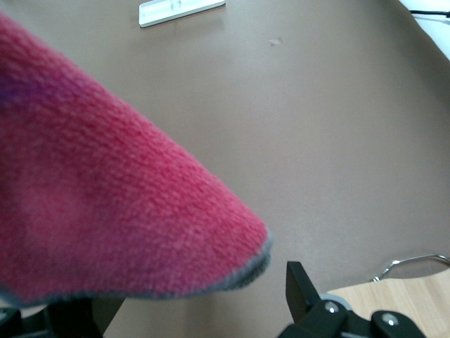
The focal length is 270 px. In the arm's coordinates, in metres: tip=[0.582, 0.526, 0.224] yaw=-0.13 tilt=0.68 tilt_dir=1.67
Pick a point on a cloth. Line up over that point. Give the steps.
Cloth: pixel (105, 204)
Spot straight below the gripper: (208, 269)
Error right in the picture ≈ -0.018 m
Error up in the picture ≈ 0.008 m
Picture right, in the arm's axes = (cos(yaw), sin(yaw)) = (cos(-0.13), sin(-0.13)) = (0.992, -0.130)
Picture up, in the arm's axes = (-sin(yaw), cos(yaw)) = (0.130, 0.992)
Move = error right × picture right + error up × picture up = -0.018 × (0.992, -0.130) + 0.008 × (0.130, 0.992) = (-0.017, 0.010) m
Target = tip + move = (0.582, 0.526) + (-0.017, 0.010) = (0.565, 0.536) m
Distance to move = √((-0.017)² + 0.010²) = 0.01972 m
Lined up before the move (within 0.02 m)? 0.01972 < 0.02, so yes
